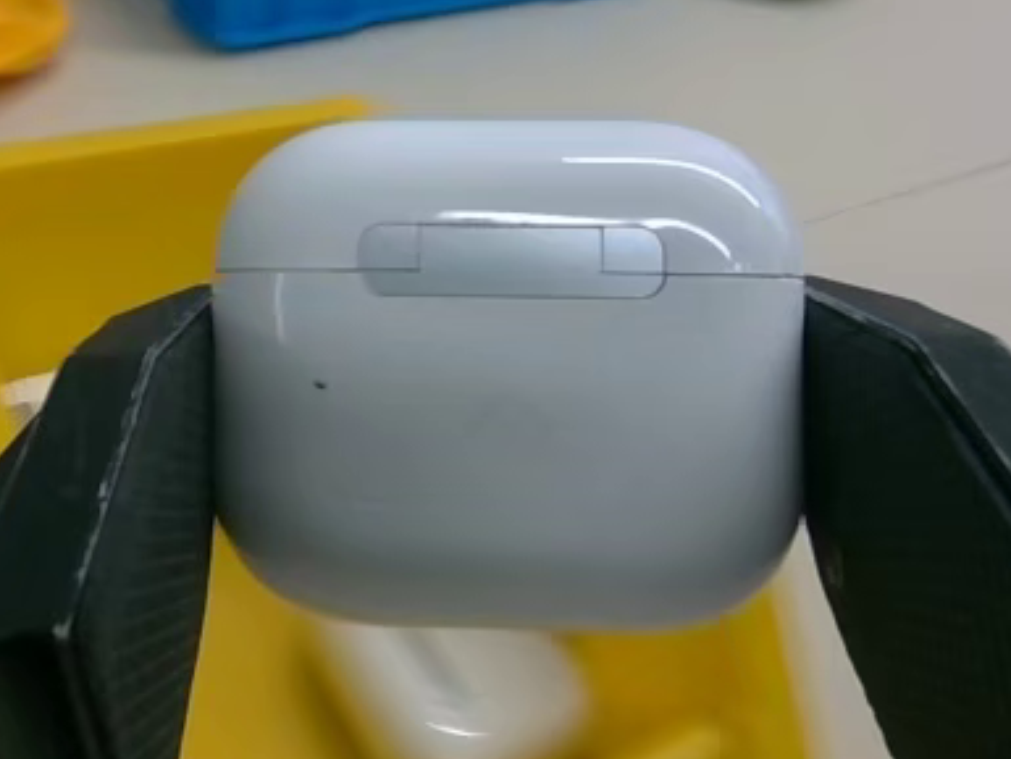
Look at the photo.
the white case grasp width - 0.05 meters
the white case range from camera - 0.09 meters
